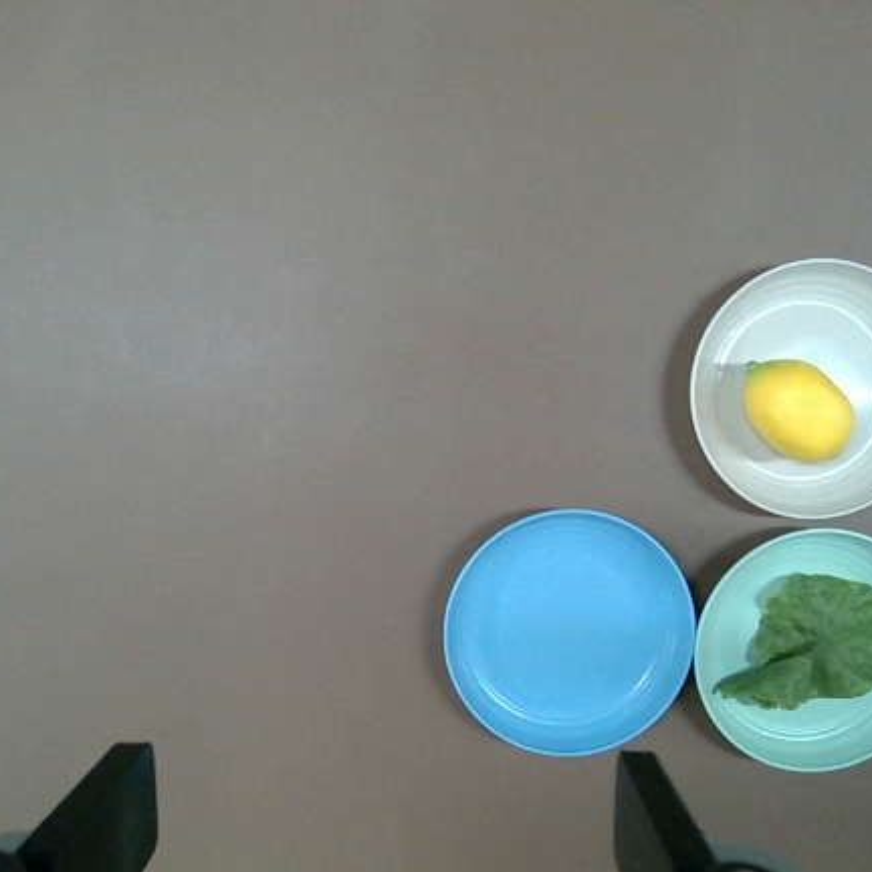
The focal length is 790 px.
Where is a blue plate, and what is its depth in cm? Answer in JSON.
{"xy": [572, 610], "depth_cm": 62.9}
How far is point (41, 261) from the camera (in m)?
0.605
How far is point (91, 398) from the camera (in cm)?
61.6
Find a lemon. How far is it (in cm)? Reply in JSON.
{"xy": [800, 412], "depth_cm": 56.0}
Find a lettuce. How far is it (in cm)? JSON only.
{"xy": [822, 644], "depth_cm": 63.1}
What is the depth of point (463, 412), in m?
0.619
